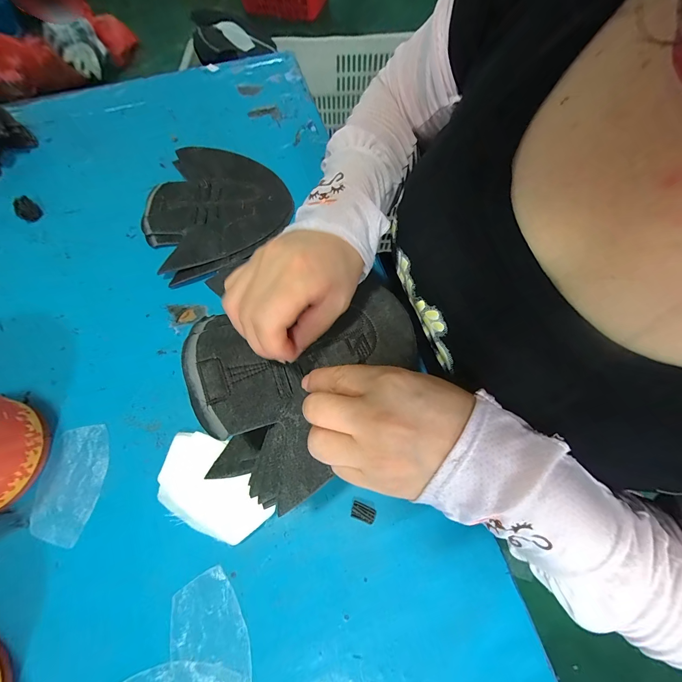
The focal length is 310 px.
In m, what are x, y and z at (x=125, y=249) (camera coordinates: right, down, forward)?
(-0.248, -0.105, 0.353)

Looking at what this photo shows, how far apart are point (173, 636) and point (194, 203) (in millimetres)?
415

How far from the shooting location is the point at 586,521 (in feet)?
0.561

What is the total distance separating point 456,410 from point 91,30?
2.450 metres

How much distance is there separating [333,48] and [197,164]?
0.598 meters

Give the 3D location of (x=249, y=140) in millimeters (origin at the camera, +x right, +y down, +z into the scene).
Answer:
(-123, -267, 416)

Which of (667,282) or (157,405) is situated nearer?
(667,282)

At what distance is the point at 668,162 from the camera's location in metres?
0.129

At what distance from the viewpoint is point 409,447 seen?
0.166 metres

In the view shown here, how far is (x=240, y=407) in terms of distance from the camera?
21.9cm

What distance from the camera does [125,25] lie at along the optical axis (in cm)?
164.0

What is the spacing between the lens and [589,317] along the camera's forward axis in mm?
164

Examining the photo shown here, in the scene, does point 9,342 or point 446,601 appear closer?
point 446,601

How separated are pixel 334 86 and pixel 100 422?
36.12 inches

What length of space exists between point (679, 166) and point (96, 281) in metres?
0.452

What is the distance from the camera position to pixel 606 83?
143mm

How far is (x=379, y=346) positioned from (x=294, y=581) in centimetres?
19.5

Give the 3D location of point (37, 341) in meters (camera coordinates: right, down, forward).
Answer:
(-0.311, 0.001, 0.310)

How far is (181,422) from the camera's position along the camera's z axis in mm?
282

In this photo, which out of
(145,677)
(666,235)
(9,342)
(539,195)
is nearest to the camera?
(666,235)

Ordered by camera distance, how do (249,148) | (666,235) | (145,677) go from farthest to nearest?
1. (249,148)
2. (145,677)
3. (666,235)

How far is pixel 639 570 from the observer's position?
0.169m
